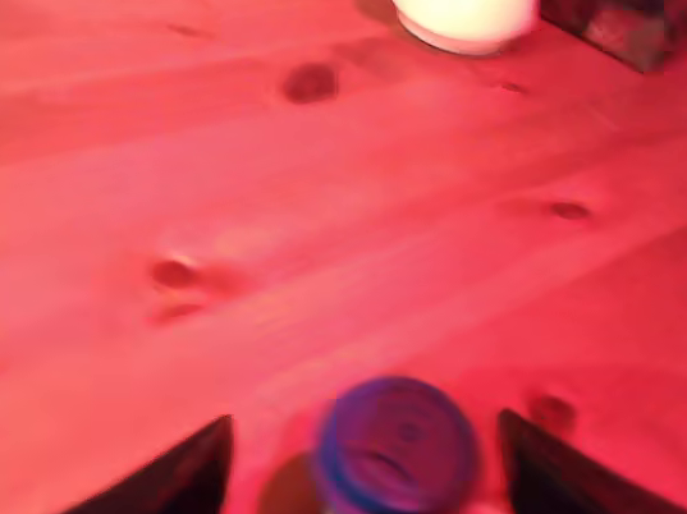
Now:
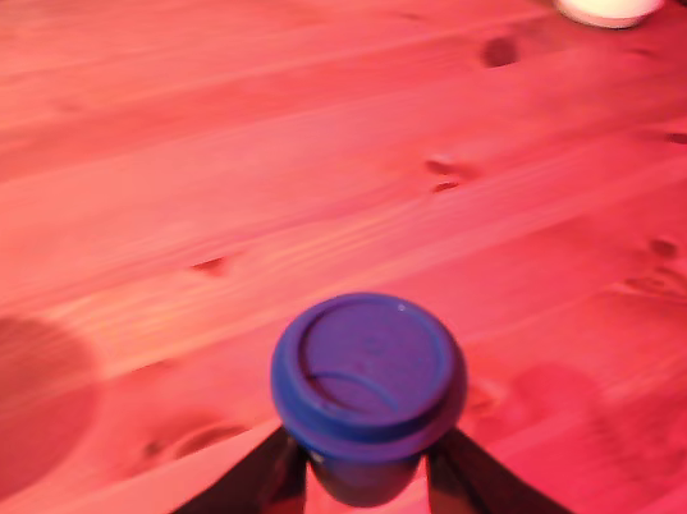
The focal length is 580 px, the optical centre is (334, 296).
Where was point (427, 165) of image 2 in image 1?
[159, 271]
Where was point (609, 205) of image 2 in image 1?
[467, 331]
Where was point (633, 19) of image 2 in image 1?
[499, 44]
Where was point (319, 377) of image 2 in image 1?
moved
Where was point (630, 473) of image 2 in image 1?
out of view
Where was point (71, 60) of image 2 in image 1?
out of view
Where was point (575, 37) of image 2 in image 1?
[420, 66]
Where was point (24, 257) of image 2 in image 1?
out of view
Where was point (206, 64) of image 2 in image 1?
out of view
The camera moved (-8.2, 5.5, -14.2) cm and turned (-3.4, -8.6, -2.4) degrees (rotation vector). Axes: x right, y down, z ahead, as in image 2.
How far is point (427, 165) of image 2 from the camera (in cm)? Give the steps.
In image 1: (159, 271)
Lens distortion: small
With the camera's turn undone = (159, 271) rotated by (3.4, 8.6, 2.4) degrees = (252, 232)
Disparity in x = 252 - 427 = -175 px
Pixels from centre = 252 - 334 = -82 px
Depth = (focal length * move right - pixels from centre * move ahead) / disparity = (580 * (-8.2) - (-82) * (-14.2)) / (-175) = (-4756 - 1164.4) / (-175) = -5920.4 / (-175) = 33.8 cm
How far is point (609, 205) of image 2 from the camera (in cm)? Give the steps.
In image 1: (467, 331)
Lens distortion: small
With the camera's turn undone = (467, 331) rotated by (3.4, 8.6, 2.4) degrees = (561, 305)
Disparity in y = 305 - 205 = 100 px
Pixels from centre = 305 - 296 = 9 px
Depth = (focal length * move down - pixels from centre * move ahead) / disparity = (580 * 5.5 - 9 * (-14.2)) / 100 = (3190 - (-127.8)) / 100 = 3317.8 / 100 = 33.2 cm
